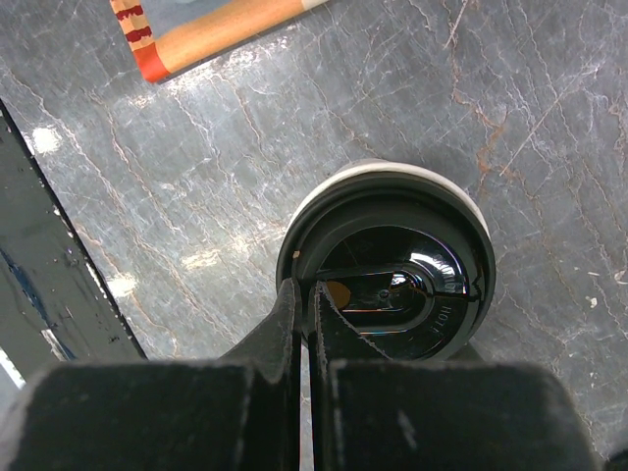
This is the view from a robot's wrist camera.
Camera distance of point x=30, y=86, in cm? Tell me briefly.
Answer:
Roughly 25.9 cm from the viewpoint.
I wonder if point x=603, y=421 is further away from the camera than point x=490, y=220. Answer yes or no.
Answer:
Yes.
What is the depth value of point x=79, y=38, in cm? Answer in a sentence.
Answer:
Its depth is about 24.6 cm.
Please determine how far apart point x=79, y=38 and point x=490, y=220 are. Use cm. Tell me briefly.
Answer:
About 29.8 cm.
At what distance from the camera does point x=522, y=154 appear, in cm? Answer in a sentence.
Answer:
The camera is 24.9 cm from point x=522, y=154.
